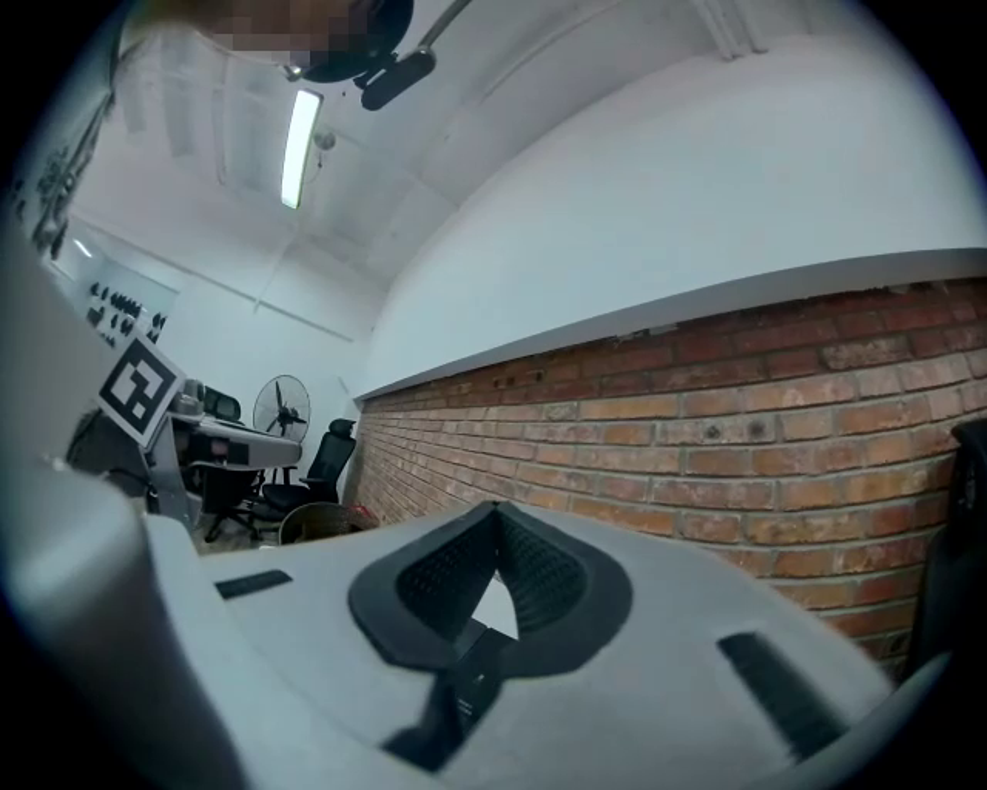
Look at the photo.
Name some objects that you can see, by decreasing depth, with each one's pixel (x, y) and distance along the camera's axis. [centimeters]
- black office chair: [335, 449]; 182.4 cm
- round trash bin: [312, 522]; 90.1 cm

